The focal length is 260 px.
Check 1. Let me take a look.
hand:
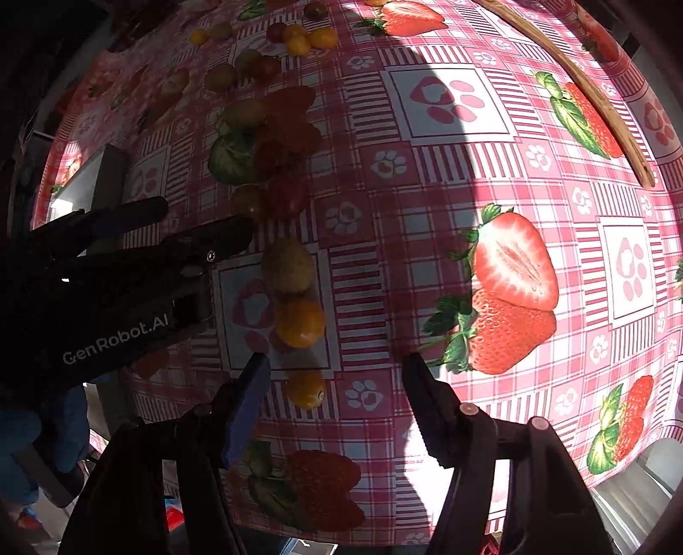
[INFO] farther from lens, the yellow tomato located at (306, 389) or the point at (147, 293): the yellow tomato located at (306, 389)
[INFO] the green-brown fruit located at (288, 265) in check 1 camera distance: 11.9 cm
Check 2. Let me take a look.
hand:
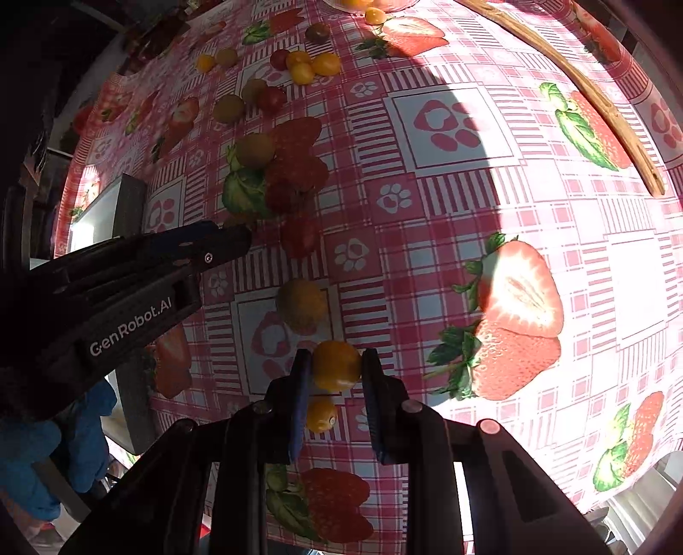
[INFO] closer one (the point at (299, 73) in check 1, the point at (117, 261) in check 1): the point at (117, 261) in check 1
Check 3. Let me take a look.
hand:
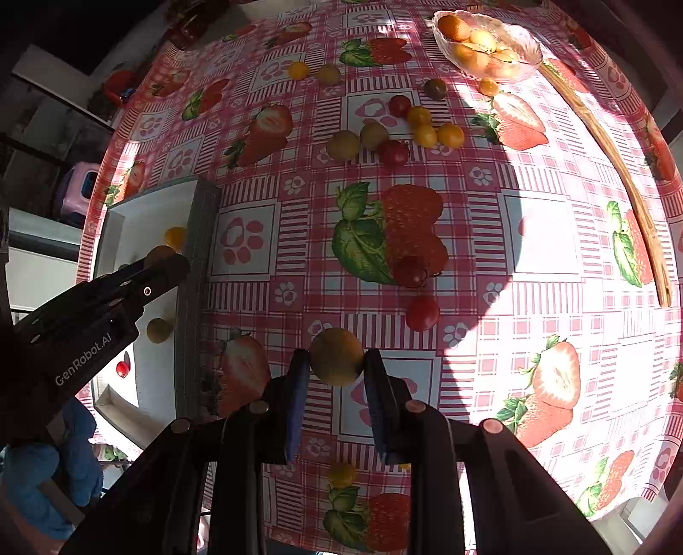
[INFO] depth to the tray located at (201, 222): 21.1 cm
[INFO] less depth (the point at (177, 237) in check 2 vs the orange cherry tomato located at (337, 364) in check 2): the orange cherry tomato located at (337, 364) in check 2
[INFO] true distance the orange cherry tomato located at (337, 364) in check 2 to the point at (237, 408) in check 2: 10.1 cm
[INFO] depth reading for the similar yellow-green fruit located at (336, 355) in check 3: 11.0 cm
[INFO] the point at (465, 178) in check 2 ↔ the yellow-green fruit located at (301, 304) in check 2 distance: 11.4 cm
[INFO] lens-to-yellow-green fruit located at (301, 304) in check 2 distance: 12.9 cm
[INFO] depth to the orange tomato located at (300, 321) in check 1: 12.0 cm
